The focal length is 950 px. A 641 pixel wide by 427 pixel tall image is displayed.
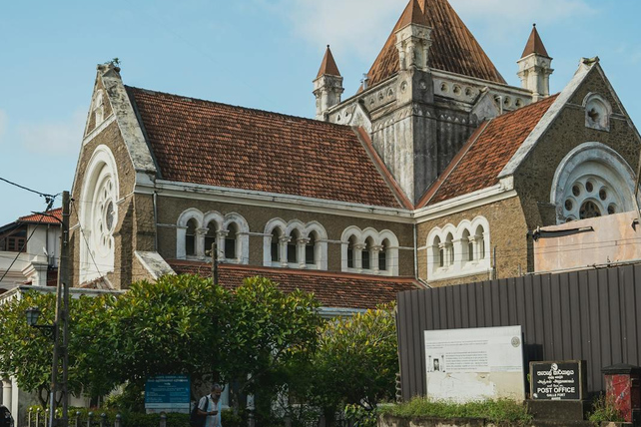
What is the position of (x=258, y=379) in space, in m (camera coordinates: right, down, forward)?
(-1.60, 4.27, 24.54)

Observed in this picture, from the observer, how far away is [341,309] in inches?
1205

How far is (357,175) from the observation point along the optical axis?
37.7 meters

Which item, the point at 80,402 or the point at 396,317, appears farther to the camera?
the point at 80,402

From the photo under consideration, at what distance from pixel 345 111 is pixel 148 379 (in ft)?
70.9

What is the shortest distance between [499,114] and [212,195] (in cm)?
1442

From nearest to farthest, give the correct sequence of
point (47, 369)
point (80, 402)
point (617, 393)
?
point (617, 393)
point (47, 369)
point (80, 402)

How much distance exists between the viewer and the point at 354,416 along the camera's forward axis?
77.8 feet

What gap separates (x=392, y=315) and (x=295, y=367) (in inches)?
132

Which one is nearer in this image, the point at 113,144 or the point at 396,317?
the point at 396,317

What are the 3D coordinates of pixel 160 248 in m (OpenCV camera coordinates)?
(-5.31, 1.17, 31.54)

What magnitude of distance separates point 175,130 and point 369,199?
7.90 m

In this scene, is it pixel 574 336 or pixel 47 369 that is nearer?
pixel 574 336

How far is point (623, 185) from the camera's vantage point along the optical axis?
35.7 meters

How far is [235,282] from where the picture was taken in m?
30.8

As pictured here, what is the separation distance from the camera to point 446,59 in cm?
4100

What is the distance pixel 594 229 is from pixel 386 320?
7614 mm

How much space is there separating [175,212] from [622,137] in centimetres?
1686

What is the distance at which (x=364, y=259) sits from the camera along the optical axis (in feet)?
118

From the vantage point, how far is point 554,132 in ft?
111

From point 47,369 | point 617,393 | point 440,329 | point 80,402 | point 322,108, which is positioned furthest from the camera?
point 322,108

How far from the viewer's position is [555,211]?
32.5 m

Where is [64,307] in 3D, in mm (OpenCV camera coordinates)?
(-6377, 2349, 23726)
